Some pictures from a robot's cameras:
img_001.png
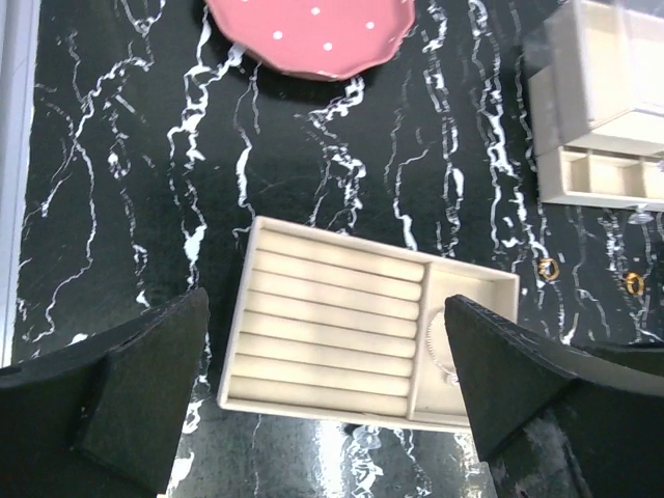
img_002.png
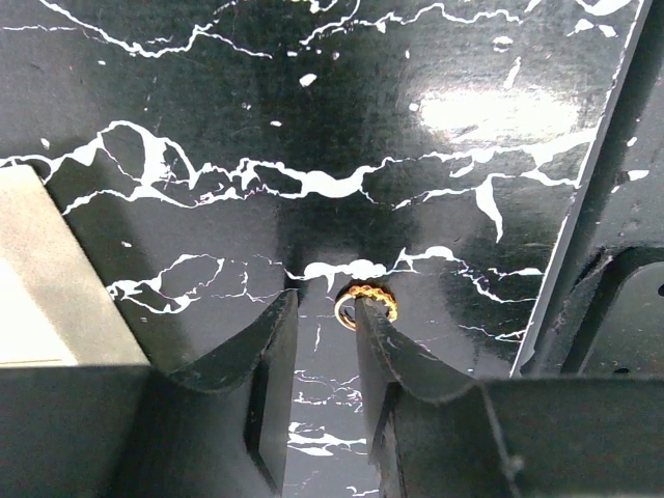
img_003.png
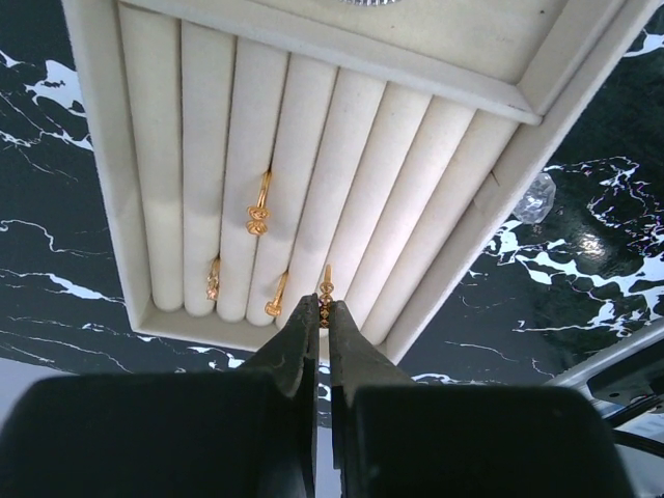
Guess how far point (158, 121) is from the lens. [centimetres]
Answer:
13.1
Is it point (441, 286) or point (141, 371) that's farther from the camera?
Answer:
point (141, 371)
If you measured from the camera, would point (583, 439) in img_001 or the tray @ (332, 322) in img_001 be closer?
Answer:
point (583, 439) in img_001
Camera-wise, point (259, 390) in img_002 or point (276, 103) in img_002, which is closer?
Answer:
point (259, 390) in img_002
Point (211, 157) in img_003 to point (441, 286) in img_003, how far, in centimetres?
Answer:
10.2
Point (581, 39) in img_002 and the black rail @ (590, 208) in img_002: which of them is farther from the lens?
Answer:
black rail @ (590, 208) in img_002
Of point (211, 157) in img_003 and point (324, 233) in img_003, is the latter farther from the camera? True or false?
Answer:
true
